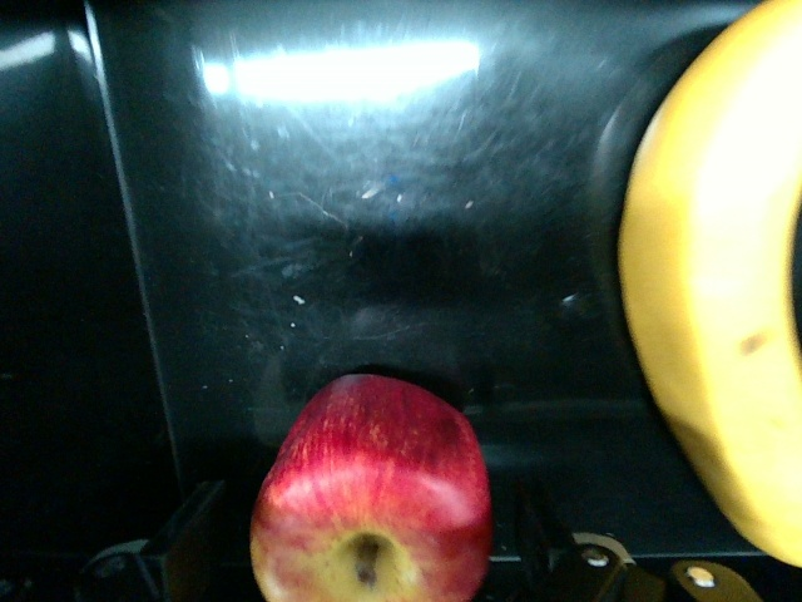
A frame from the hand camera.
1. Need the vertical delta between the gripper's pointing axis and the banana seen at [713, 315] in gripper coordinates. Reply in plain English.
Measured in the wrist cam image, the banana seen at [713, 315]'s vertical distance from the end effector's aim line is 2.5 inches up.
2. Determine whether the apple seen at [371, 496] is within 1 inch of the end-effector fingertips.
no
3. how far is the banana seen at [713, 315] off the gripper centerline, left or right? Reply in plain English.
I need to move sideways to line up with the banana seen at [713, 315], and the move is 3.8 inches right.
